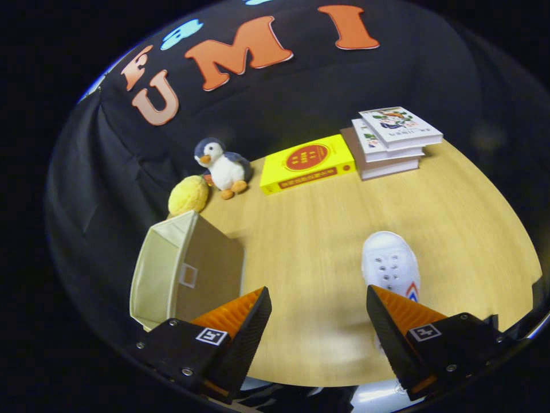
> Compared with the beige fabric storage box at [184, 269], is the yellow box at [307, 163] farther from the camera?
yes
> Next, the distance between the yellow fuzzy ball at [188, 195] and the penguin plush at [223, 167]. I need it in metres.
0.159
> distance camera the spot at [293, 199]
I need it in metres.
0.467
